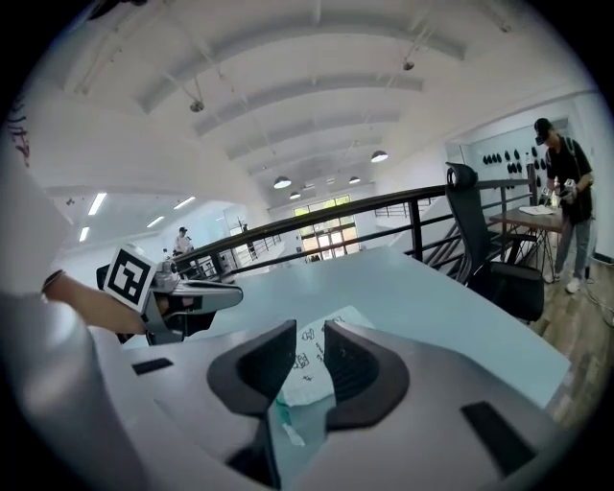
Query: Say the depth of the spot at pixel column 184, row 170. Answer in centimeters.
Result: 249 cm or so.
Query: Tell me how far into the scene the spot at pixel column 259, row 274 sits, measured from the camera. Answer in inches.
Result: Approximately 33 in.
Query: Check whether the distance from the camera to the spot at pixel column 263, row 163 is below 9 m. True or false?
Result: true
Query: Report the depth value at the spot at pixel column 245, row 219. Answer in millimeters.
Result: Maybe 5358 mm.
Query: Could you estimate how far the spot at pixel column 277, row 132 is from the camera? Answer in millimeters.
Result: It's 3533 mm away.
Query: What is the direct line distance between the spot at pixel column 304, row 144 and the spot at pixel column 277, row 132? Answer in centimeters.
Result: I'd say 107 cm.
